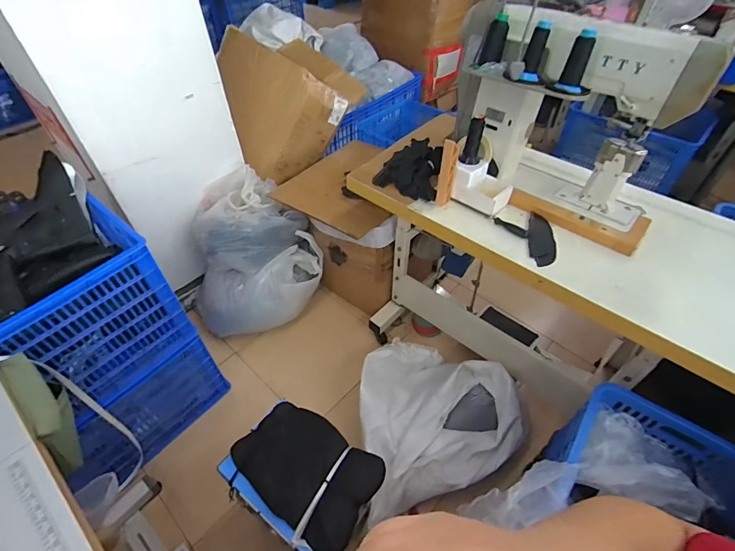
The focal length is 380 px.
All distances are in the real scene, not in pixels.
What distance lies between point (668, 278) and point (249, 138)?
67.91 inches

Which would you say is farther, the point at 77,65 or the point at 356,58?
the point at 356,58

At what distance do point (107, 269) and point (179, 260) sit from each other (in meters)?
0.679

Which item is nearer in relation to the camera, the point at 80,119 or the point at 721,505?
the point at 721,505

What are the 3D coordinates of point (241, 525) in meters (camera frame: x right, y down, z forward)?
(-0.406, 0.804, 1.237)

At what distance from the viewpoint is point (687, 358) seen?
31.46 inches

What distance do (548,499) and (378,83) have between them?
87.39 inches

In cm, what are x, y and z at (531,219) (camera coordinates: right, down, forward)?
(45.5, -15.5, 106.7)

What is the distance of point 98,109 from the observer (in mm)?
1201

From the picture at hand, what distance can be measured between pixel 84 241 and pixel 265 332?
83.2cm

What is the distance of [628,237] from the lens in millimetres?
982

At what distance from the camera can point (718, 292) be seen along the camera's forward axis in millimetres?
1042

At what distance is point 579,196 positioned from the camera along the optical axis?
1.103 m

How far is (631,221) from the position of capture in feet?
3.427

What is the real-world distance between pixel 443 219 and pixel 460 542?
0.940m

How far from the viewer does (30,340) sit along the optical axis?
0.885 meters

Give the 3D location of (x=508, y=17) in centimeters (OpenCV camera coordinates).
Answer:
(32.9, -60.1, 89.6)

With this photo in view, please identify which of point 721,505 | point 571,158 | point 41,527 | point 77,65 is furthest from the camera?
point 571,158

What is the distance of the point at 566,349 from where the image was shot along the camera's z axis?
1.744m

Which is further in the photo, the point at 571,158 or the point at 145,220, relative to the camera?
the point at 571,158

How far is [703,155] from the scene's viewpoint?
2121mm

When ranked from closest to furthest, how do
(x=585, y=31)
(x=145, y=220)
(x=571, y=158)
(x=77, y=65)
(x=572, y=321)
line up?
(x=585, y=31) < (x=77, y=65) < (x=145, y=220) < (x=572, y=321) < (x=571, y=158)

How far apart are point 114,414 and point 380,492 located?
0.856 meters
